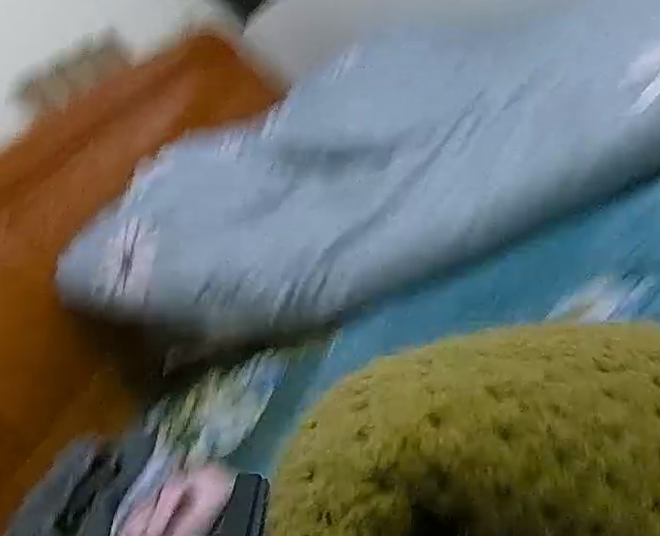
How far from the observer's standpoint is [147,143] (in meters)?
1.435

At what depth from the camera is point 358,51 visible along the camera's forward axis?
156.1 centimetres

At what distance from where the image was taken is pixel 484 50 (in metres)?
1.394

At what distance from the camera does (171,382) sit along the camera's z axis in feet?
3.513

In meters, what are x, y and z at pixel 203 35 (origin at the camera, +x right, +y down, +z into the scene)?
(-0.414, -0.779, 1.823)

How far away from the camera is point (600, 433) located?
9.6 centimetres

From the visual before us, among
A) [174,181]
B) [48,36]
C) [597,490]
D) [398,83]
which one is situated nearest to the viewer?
[597,490]

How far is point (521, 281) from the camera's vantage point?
1.841ft

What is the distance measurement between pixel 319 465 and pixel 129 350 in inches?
45.54

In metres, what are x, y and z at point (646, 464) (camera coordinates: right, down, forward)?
(0.058, 0.034, 0.092)

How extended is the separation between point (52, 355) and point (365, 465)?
1097mm

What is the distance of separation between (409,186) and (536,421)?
0.742m

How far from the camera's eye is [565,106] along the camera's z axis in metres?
0.653

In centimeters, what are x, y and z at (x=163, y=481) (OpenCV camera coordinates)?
(-18.3, 23.0, 59.7)

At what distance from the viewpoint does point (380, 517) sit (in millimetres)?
89

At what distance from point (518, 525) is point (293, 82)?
2116mm

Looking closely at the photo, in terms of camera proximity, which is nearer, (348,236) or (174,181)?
(348,236)

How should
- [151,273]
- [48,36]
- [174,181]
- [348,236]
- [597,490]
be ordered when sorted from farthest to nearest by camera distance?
[48,36], [174,181], [151,273], [348,236], [597,490]

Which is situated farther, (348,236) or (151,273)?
(151,273)

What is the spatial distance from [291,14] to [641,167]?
1.647 m

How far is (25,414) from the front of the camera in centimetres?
95.9

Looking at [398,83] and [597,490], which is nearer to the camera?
[597,490]

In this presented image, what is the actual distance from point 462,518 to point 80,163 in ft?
4.475
